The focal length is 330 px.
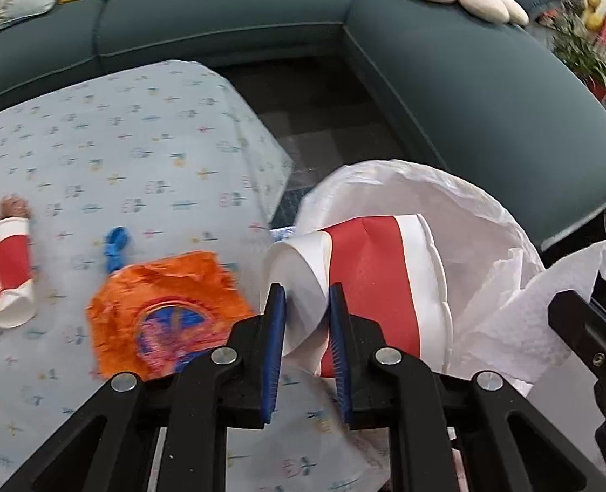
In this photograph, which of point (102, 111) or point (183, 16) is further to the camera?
point (183, 16)

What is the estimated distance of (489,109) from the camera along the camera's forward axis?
500 millimetres

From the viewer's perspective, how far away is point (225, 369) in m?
0.077

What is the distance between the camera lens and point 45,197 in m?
0.275

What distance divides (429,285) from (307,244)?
6.8 cm

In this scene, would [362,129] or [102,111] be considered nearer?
[102,111]

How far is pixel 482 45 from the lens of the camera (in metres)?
0.590

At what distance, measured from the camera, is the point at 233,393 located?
0.074 m

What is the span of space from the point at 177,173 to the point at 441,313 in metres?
0.269

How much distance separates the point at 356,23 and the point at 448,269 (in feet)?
2.269

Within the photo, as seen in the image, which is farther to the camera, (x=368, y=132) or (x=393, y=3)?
(x=368, y=132)

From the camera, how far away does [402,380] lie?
71 mm

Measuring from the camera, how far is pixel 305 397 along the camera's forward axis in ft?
0.746

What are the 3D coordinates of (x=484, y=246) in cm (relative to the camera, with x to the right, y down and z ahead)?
(20.4, 0.6, 33.7)

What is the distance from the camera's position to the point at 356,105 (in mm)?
1049

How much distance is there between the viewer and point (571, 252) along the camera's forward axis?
725 millimetres

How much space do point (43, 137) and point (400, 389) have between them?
459 millimetres

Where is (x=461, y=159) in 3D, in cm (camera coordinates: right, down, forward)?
(28.0, -14.6, 52.6)

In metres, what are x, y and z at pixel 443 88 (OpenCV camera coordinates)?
(0.272, -0.296, 0.545)

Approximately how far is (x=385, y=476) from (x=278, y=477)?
0.095 metres

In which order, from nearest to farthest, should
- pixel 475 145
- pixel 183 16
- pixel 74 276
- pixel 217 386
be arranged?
pixel 217 386, pixel 74 276, pixel 475 145, pixel 183 16

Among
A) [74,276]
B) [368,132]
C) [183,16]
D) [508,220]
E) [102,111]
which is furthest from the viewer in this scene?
[368,132]

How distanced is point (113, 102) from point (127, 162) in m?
0.119
